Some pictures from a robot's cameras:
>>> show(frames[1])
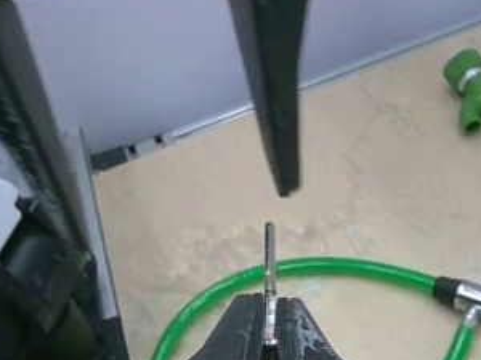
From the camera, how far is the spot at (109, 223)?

roughly 64.1cm

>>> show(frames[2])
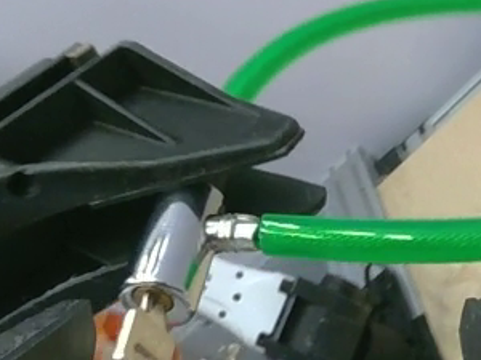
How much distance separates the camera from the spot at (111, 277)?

roughly 22.7cm

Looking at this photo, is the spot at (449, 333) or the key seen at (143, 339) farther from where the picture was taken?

the spot at (449, 333)

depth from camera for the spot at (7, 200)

roughly 20.6cm

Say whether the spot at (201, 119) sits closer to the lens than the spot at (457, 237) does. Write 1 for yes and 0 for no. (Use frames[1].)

0

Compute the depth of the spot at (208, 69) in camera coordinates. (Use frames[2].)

roughly 76.2cm

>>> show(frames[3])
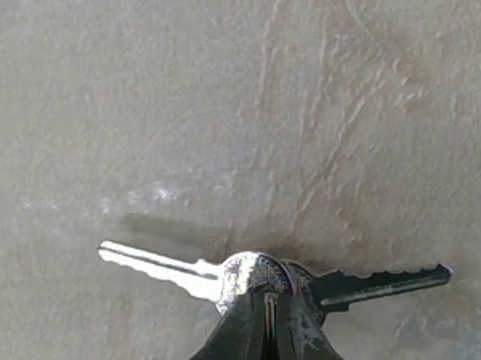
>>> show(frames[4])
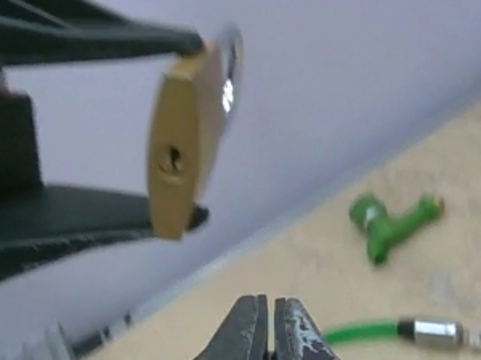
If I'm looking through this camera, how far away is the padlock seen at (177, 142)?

roughly 21.6cm

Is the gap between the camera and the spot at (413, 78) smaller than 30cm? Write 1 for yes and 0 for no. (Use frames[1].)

0

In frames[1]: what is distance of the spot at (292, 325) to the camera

roughly 11.8cm

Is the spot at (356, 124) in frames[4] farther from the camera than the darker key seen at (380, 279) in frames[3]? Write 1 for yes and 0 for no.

1

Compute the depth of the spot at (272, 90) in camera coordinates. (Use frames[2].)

roughly 78.7cm

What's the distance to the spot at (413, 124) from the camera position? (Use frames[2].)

roughly 82.8cm

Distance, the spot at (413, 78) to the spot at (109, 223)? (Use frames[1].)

roughly 32.4cm

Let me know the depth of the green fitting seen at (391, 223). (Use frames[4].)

roughly 74.2cm

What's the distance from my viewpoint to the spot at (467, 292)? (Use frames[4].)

roughly 65.6cm

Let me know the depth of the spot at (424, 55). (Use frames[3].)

roughly 13.6cm

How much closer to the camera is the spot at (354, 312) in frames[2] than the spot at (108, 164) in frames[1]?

18.6cm

